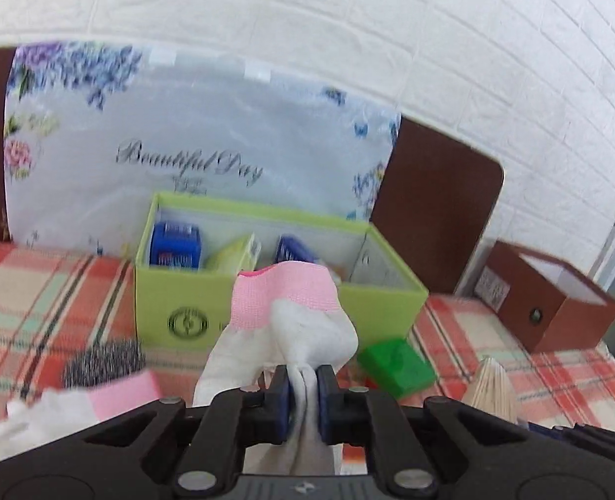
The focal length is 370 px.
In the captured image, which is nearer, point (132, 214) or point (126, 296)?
point (126, 296)

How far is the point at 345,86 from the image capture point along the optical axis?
1.395 feet

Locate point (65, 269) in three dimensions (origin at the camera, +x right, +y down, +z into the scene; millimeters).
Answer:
(-281, 16, 360)

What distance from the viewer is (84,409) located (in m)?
0.197

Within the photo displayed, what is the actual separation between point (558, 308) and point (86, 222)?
657mm

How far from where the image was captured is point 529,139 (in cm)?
52.1

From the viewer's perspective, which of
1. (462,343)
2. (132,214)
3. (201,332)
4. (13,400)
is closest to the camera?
(13,400)

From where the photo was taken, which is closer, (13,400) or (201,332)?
(13,400)

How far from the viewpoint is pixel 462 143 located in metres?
0.476

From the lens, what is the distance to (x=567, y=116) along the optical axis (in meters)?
0.515

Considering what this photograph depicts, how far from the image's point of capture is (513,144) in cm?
51.9

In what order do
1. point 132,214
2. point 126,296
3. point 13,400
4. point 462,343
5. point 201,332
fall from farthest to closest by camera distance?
1. point 462,343
2. point 132,214
3. point 126,296
4. point 201,332
5. point 13,400

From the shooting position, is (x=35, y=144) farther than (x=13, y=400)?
Yes

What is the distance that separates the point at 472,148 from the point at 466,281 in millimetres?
257

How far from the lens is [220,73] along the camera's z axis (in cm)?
36.4

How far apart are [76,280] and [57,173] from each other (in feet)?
0.434

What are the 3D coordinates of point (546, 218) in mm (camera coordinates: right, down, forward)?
(471, -74, 613)

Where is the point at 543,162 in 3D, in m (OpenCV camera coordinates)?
(0.422, -0.167, 0.549)

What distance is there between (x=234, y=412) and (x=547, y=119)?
26.25 inches

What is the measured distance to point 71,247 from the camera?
407mm

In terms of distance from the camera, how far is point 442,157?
47.7 centimetres

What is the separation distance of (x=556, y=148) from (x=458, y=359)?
0.437 metres

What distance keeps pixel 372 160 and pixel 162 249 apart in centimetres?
27.6
